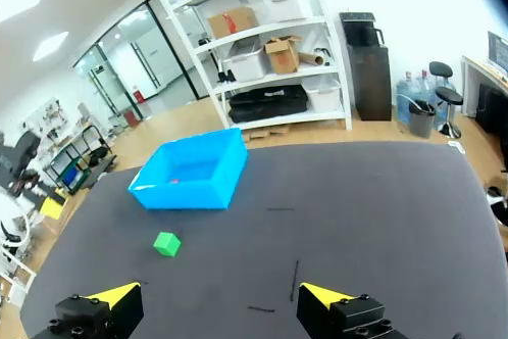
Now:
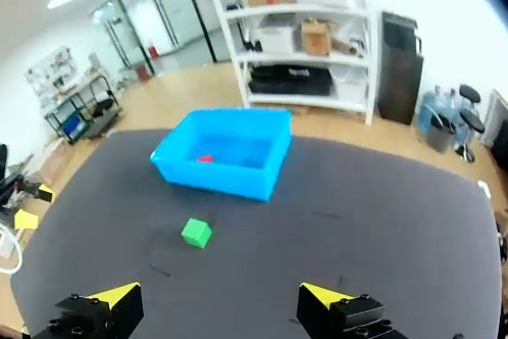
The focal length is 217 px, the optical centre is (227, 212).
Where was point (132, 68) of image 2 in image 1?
[120, 115]
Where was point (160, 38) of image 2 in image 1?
[143, 82]
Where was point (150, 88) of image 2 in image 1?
[140, 132]
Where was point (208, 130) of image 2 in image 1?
[178, 158]
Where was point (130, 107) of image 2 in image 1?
[123, 153]
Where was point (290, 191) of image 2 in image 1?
[247, 195]
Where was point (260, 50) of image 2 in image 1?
[233, 79]
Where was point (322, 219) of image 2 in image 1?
[278, 213]
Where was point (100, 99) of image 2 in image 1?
[93, 148]
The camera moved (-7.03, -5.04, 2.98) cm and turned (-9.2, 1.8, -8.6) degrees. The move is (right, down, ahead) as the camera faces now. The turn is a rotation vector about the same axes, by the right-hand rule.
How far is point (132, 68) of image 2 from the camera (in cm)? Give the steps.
Match in image 1: (120, 115)
Lens distortion: too large to triangulate
Estimated depth ≈ 346.1 cm
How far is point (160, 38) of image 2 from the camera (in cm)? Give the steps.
Match in image 1: (143, 82)
Lens distortion: too large to triangulate
Estimated depth ≈ 289.1 cm
